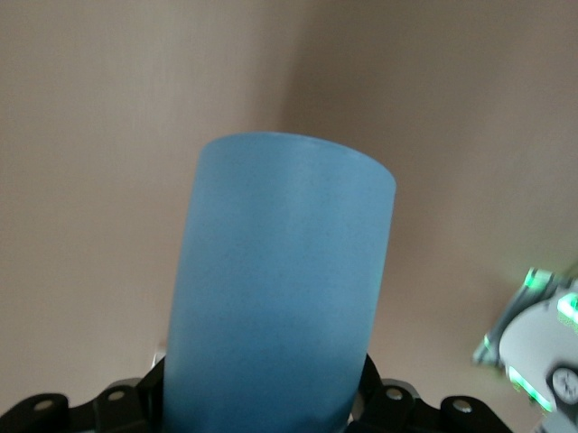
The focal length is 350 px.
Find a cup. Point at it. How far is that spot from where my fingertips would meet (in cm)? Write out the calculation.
Where the fingertips would meet: pixel (269, 352), depth ≈ 16.4 cm
Cup: pixel (281, 289), depth ≈ 10.0 cm
Ahead = object depth − fingertip depth = 10.0 − 16.4 = -6.4 cm
Right of the fingertips ≈ 0.7 cm
Down from the fingertips ≈ -4.3 cm
Straight-line distance = √(ahead² + right² + down²) = √((-6.4)² + 0.7² + (-4.3)²) = 7.7 cm
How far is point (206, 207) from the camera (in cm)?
11.1
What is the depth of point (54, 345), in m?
0.456
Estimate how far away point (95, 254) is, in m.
0.411
